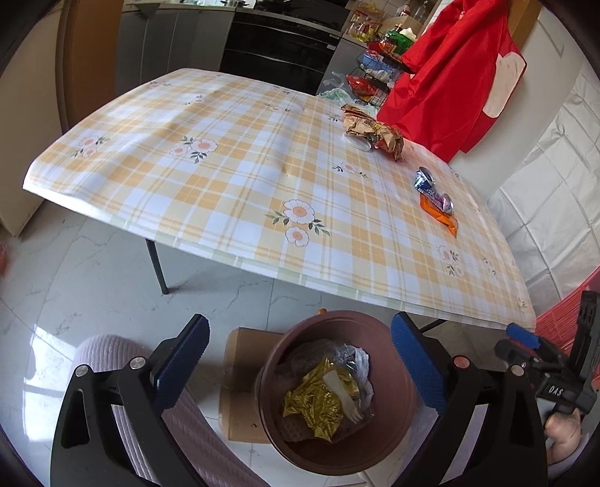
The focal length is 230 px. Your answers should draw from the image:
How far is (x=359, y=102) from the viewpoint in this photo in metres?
1.144

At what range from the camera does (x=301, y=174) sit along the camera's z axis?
318 mm

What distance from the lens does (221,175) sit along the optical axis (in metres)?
0.265

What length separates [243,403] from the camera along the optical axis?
422mm

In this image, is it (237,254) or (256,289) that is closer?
(237,254)

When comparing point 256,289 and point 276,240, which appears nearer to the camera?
point 276,240

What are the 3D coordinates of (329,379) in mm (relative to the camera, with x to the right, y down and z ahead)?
(51, 217, 336)

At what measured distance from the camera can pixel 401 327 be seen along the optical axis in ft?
0.317

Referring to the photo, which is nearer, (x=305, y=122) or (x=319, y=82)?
(x=305, y=122)

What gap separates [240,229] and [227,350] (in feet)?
1.381

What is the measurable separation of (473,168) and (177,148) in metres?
0.937

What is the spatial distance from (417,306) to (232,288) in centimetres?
57.7

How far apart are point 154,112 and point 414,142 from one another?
0.741 metres

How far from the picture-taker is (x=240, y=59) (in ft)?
4.702

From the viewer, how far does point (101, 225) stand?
63.0cm

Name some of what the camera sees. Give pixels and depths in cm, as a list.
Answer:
- gold foil wrapper [315, 403]: 30.7 cm
- red garment [450, 86]: 44.5 cm
- crushed blue can [431, 187]: 43.8 cm
- table [225, 176]: 26.6 cm
- wrapped white plastic fork [343, 393]: 32.8 cm
- orange packet [437, 214]: 38.9 cm

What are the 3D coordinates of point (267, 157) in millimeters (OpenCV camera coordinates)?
(-45, -133, 315)

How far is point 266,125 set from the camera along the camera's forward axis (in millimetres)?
375
